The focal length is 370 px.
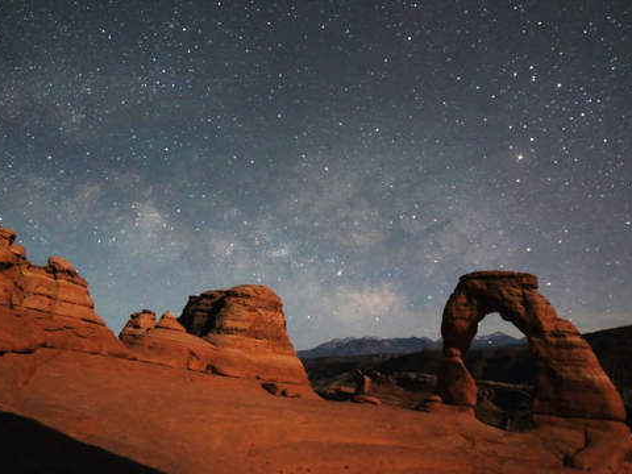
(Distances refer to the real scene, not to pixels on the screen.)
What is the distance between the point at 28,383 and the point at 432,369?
68937mm

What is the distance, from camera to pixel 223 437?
10.8 m

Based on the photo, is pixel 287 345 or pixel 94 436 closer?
pixel 94 436

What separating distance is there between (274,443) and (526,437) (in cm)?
1027

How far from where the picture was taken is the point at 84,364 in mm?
15144

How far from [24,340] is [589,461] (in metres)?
21.3

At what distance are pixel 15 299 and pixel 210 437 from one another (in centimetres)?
1198

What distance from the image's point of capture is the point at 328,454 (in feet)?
35.7

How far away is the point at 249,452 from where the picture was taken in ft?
34.2

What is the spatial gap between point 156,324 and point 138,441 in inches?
578

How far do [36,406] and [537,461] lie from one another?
15639mm

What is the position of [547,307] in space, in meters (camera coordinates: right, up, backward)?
(11.25, -3.48, -18.70)

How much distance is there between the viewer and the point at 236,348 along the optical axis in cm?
2350

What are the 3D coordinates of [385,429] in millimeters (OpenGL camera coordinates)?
(2451, -6950, -13416)

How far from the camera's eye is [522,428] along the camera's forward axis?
3249 cm

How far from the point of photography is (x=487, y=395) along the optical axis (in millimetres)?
41790

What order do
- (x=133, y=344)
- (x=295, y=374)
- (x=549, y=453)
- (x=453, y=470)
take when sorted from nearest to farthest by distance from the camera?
(x=453, y=470) → (x=549, y=453) → (x=133, y=344) → (x=295, y=374)

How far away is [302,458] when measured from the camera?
1053 cm

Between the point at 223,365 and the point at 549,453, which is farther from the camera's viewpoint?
the point at 223,365

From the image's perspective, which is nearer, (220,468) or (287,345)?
(220,468)

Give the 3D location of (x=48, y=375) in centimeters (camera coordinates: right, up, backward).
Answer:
(-958, -498, -1271)

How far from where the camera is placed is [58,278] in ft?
60.2

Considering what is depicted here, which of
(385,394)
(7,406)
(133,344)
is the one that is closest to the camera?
(7,406)
